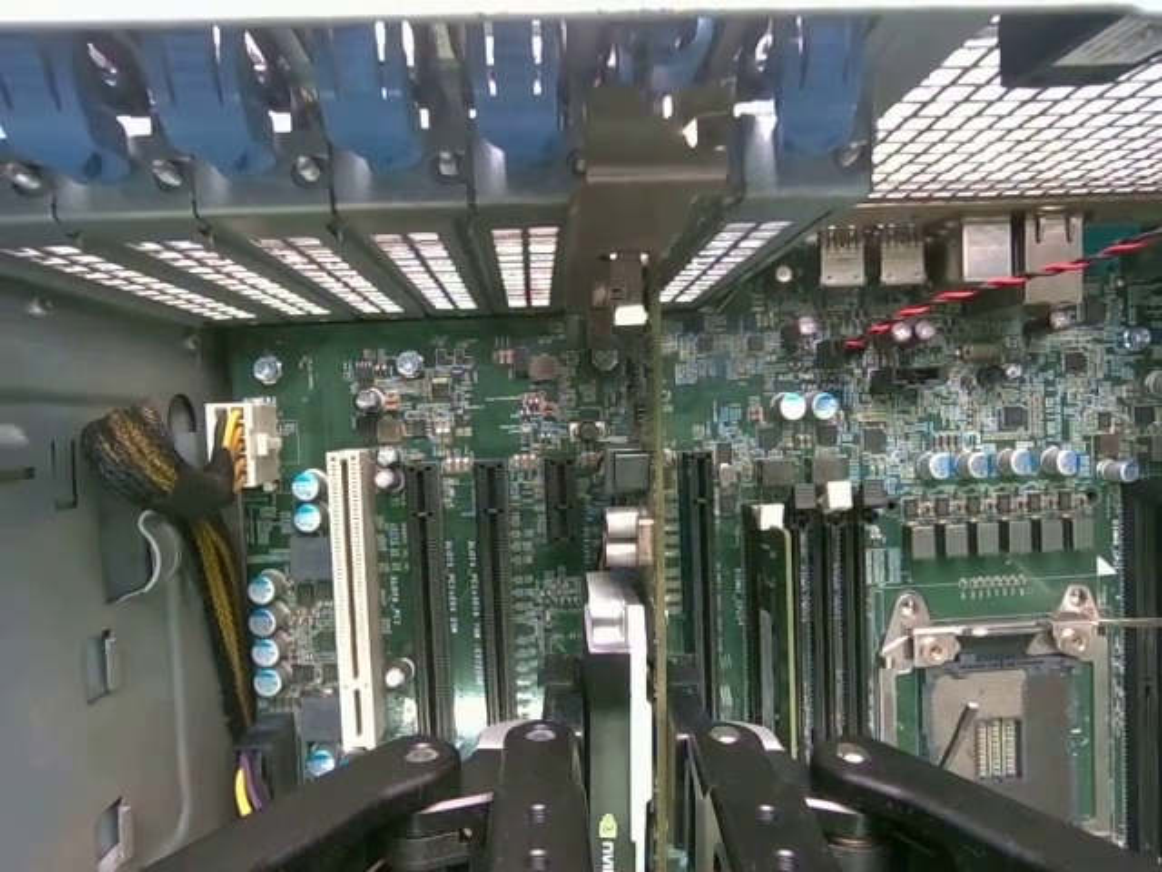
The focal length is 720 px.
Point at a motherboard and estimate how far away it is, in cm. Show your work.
Location: (894, 562)
Edges: (277, 484), (1124, 553)
Size in the image = sqrt((1124 - 277)^2 + (553 - 484)^2) = 850 px
True size ≈ 26.9 cm
Depth = focal length * true size / size in the image = 720 * 26.9 / 850 = 22.8 cm
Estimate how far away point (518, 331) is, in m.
0.218
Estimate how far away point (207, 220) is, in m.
0.109
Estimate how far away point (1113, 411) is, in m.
0.228
